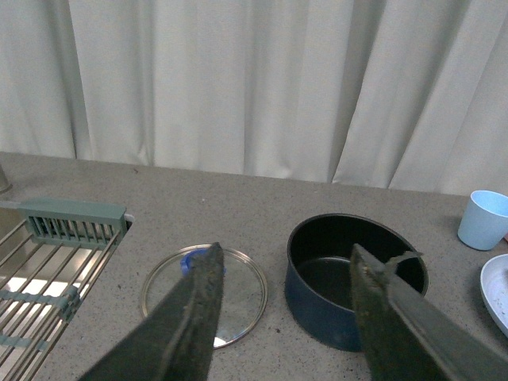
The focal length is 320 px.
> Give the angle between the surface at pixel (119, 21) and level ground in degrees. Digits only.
90
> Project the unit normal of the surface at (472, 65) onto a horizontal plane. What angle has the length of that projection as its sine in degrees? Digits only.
89
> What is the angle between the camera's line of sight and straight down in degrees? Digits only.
58
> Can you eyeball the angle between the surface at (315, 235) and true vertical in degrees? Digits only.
3
